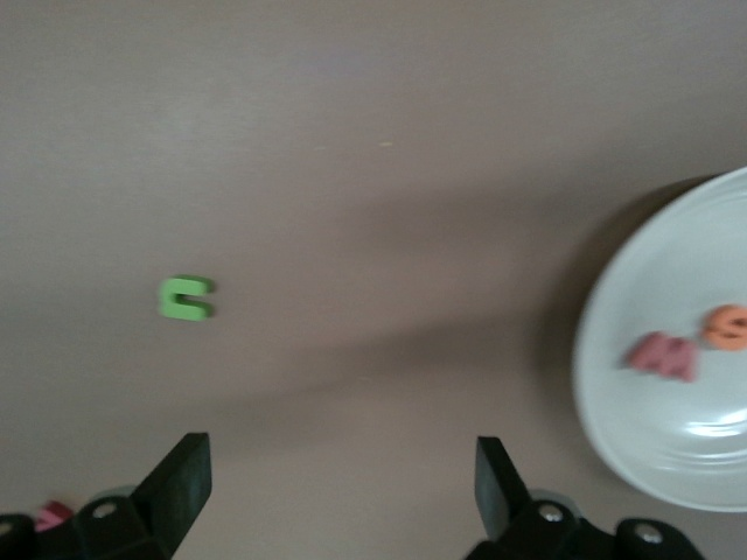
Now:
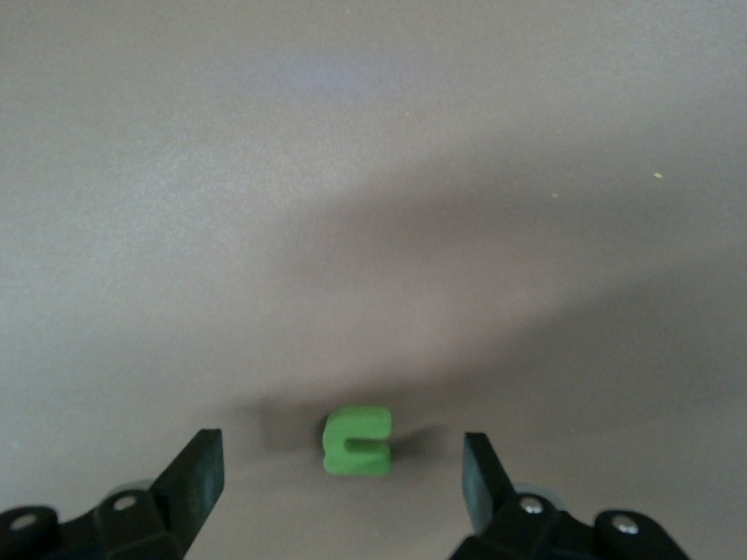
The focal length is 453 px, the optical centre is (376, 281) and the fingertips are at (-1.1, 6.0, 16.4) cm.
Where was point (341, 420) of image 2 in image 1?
[172, 281]
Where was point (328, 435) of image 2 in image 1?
[163, 290]
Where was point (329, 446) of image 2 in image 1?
[163, 297]
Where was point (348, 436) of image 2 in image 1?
[176, 292]
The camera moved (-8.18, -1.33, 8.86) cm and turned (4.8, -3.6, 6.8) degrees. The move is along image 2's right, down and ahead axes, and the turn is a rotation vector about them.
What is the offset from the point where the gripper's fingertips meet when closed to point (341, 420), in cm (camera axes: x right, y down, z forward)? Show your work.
Match in image 1: (172, 281)
Lens distortion: small
Without the rotation = (172, 281) rotated by (-4.8, 3.6, -6.8) degrees = (208, 341)
Shift in x = 208 − 341 = -133 px
Pixels from centre = 208 − 376 = -168 px
Depth = (focal length × move right − pixels from centre × move ahead) / shift = (453 × (-8.18) − (-168) × 8.86) / (-133) = (-3705.54 − (-1488.48)) / (-133) = -2217.06 / (-133) = 16.7 cm
Right of the camera = (x − centre x) × depth / focal length = (341 − 376) × 16.7 / 453 = -1.3 cm
Down from the camera = (y − centre y) × depth / focal length = (420 − 281) × 16.7 / 453 = 5.1 cm
Offset = (right, down, depth) − fingertips = (-1.3, 5.1, 16.7) − (-1.1, 6.0, 16.4) = (-0.2, -0.9, 0.3) cm
Between the fingers? yes
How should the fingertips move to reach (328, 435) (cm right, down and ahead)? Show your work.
Match in image 1: (163, 290)
Lens distortion: small
Without the rotation = (163, 290) rotated by (-4.8, 3.6, -6.8) degrees = (200, 350)
Shift in x = 200 − 328 = -128 px
Pixels from centre = 200 − 376 = -176 px
Depth = (focal length × move right − pixels from centre × move ahead) / shift = (453 × (-8.18) − (-176) × 8.86) / (-128) = (-3705.54 − (-1559.36)) / (-128) = -2146.18 / (-128) = 16.8 cm
Right of the camera = (x − centre x) × depth / focal length = (328 − 376) × 16.8 / 453 = -1.8 cm
Down from the camera = (y − centre y) × depth / focal length = (435 − 281) × 16.8 / 453 = 5.7 cm
Offset = (right, down, depth) − fingertips = (-1.8, 5.7, 16.8) − (-1.1, 6.0, 16.4) = (-0.7, -0.3, 0.4) cm
Between the fingers? yes
